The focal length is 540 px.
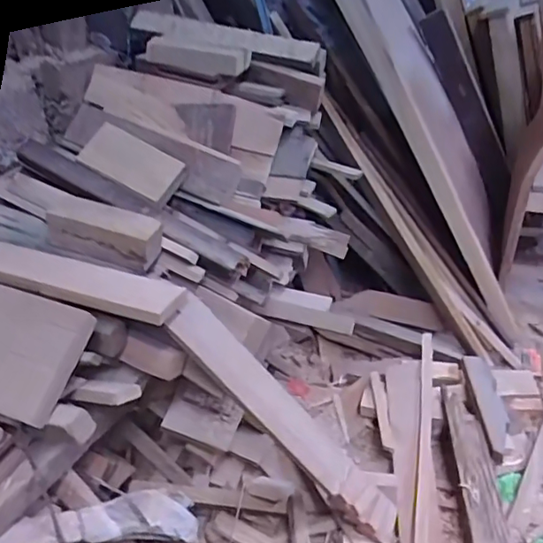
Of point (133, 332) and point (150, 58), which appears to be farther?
point (150, 58)

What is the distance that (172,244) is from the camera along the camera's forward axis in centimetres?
108.0

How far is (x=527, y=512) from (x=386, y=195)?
88.2 centimetres

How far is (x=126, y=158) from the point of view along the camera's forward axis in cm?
117.2

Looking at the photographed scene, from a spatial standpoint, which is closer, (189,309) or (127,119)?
(189,309)

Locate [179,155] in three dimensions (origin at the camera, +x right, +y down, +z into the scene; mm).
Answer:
(-200, -254, 1183)

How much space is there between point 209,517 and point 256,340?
0.58 metres

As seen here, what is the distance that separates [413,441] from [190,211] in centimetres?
78.7

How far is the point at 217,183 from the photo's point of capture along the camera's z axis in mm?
1195

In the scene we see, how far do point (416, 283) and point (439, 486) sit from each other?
2.233ft

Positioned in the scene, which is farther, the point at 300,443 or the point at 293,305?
the point at 293,305

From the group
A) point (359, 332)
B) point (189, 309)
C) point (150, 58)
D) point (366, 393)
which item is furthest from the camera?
point (359, 332)

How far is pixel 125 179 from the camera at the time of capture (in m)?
1.17

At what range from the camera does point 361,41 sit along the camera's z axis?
1207 millimetres

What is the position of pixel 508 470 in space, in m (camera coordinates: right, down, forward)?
(0.571, 0.479, 1.304)

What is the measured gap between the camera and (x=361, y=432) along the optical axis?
1441mm

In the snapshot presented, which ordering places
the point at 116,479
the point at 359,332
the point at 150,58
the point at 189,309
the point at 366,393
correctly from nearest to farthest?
the point at 189,309 → the point at 116,479 → the point at 150,58 → the point at 366,393 → the point at 359,332

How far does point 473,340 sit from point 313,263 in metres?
0.59

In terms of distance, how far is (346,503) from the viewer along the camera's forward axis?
1100mm

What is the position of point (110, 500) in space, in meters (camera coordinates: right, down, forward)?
(-0.299, 0.425, 1.002)

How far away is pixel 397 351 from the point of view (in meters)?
1.73

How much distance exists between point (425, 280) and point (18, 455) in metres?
1.28

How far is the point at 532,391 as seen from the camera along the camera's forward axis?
1.64m
